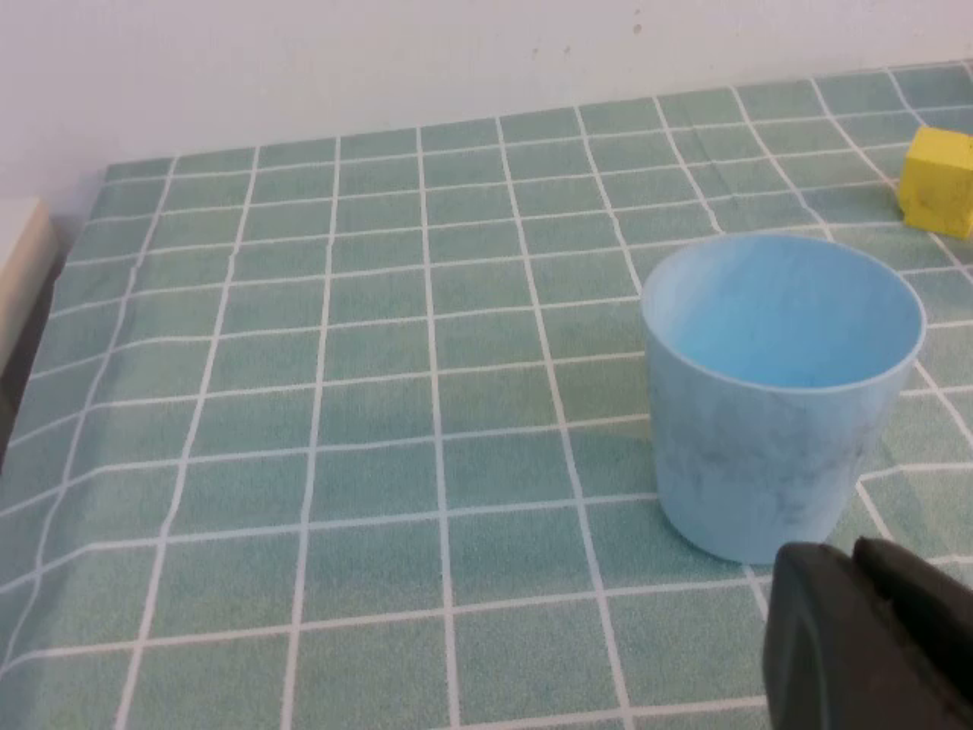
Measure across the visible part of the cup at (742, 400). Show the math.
Actual span ≈ 7.1 cm
Endpoints: (651, 408), (902, 387)
Span in the image = sqrt((902 - 651)^2 + (408 - 387)^2) = 252 px
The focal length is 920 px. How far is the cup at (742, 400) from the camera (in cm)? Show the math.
Depth = focal length * actual span / span in the image = 920 * 7.1 / 252 = 25.9 cm
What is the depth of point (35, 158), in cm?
58.5
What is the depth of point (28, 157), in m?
0.584
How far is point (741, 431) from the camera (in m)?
0.259
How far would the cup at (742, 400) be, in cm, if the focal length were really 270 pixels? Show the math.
Depth = focal length * actual span / span in the image = 270 * 7.1 / 252 = 7.6 cm
